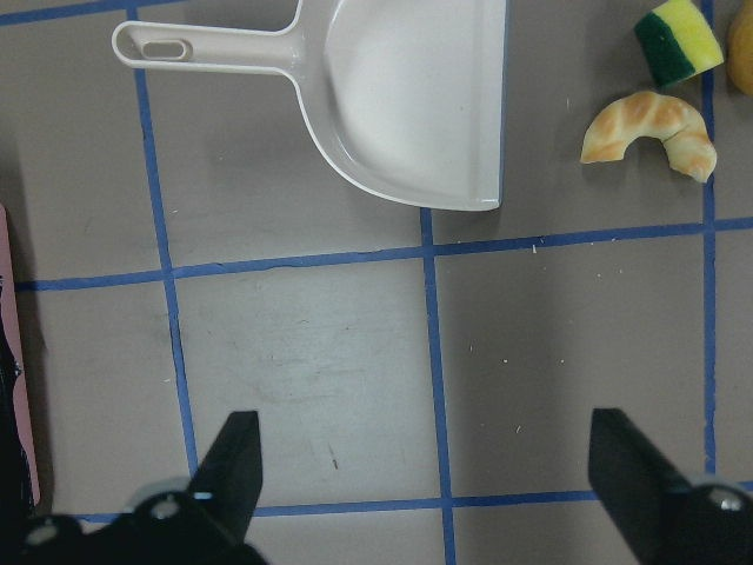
In this wrist-camera shot, is the croissant to the right or the left of the dustpan?
Answer:
right
Is 70cm forward too short, in the sense that the gripper's fingertips would stop short of the dustpan? Write 1 for yes and 0 for no.
Answer:
0
